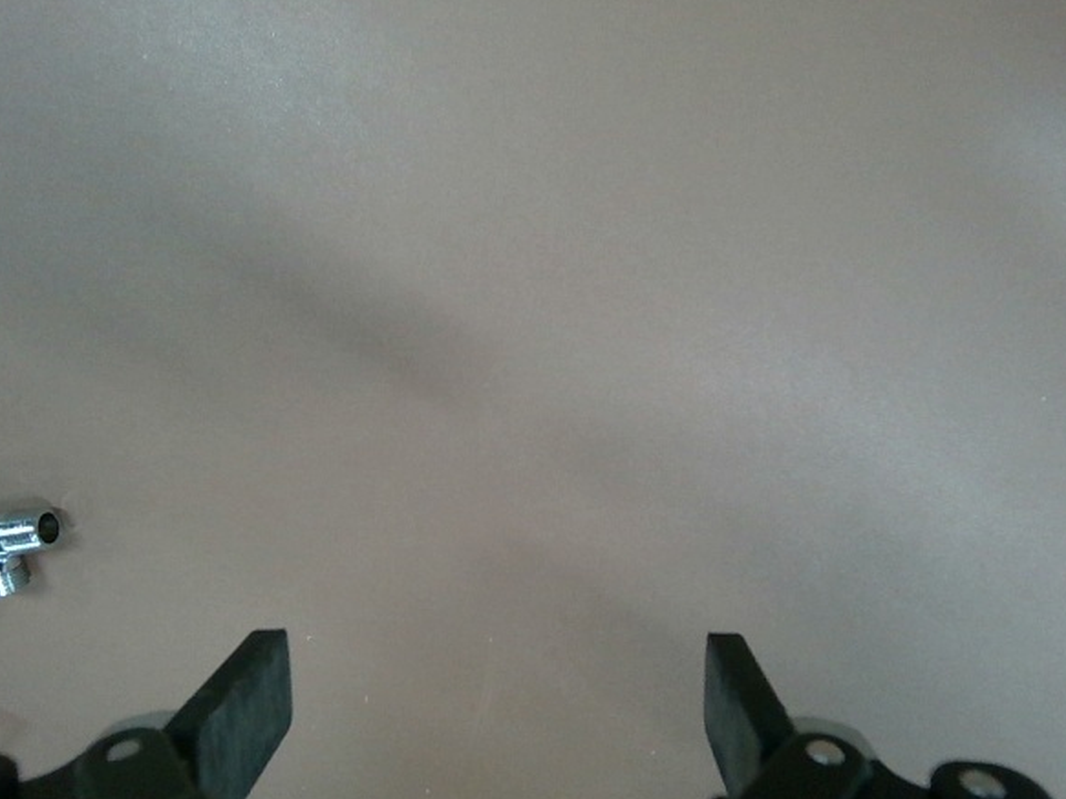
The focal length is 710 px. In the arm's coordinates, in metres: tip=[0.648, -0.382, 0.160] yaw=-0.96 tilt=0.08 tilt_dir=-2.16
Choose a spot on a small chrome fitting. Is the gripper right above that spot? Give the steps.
Small chrome fitting: at (0, 545)
Where the gripper would land: (508, 481)
Offset right in the picture ≈ -0.226 m
Offset up in the picture ≈ -0.020 m
Picture right, in the arm's axes = (cos(yaw), sin(yaw)) = (cos(-0.96), sin(-0.96)) = (0.574, -0.819)
Picture up, in the arm's axes = (-sin(yaw), cos(yaw)) = (0.819, 0.574)
Move = offset right × picture right + offset up × picture up = -0.226 × (0.574, -0.819) + (-0.020) × (0.819, 0.574) = (-0.146, 0.174) m
New position = tip + move = (0.648, -0.382) + (-0.146, 0.174) = (0.502, -0.208) m
Length of the move = √((-0.146)² + 0.174²) = 0.227 m
Lined up (within 0.02 m)? 0.227 ≥ 0.02, so no
